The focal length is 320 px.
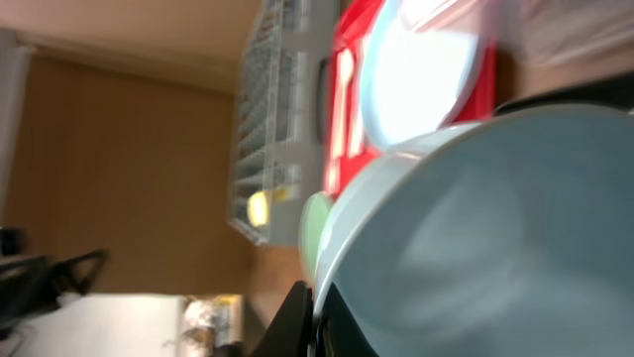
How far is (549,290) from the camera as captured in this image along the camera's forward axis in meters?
0.129

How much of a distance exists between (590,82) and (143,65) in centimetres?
116.5

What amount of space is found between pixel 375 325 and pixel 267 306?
799mm

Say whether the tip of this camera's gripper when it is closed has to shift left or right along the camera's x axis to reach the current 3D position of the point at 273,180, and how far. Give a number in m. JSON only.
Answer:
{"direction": "left", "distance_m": 0.063}

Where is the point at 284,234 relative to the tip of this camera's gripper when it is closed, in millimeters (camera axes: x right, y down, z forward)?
(-46, 55, 415)

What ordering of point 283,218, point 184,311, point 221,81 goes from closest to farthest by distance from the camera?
point 283,218 → point 221,81 → point 184,311

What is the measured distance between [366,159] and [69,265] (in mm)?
455

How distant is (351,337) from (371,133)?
333 mm

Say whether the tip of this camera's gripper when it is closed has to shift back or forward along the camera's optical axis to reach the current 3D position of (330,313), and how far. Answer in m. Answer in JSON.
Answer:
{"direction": "back", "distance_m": 0.024}

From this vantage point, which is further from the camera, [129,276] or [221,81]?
[221,81]

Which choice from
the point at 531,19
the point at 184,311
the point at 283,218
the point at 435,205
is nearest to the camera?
the point at 435,205

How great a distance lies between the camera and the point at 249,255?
1.092 m

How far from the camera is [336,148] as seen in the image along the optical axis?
492 millimetres

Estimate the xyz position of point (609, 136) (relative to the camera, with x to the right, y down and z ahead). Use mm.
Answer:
(90, -13, 97)

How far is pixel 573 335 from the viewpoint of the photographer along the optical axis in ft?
0.411

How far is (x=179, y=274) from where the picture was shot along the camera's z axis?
102.5 cm

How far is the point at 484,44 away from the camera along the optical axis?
24.4 cm

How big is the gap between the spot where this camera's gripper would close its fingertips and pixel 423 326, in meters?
0.069

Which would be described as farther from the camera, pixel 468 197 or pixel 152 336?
pixel 152 336

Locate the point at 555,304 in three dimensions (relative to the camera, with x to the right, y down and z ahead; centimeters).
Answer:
(9.7, 5.1, 12.8)

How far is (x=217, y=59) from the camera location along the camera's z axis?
3.505 feet

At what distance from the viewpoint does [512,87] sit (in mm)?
230

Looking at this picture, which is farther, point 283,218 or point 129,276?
point 129,276

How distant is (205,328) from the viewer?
82.74 inches

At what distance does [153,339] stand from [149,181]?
73.76 inches

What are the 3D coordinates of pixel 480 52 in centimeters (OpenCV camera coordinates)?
(12.9, -9.7, 24.7)

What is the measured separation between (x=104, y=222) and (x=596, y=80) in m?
1.145
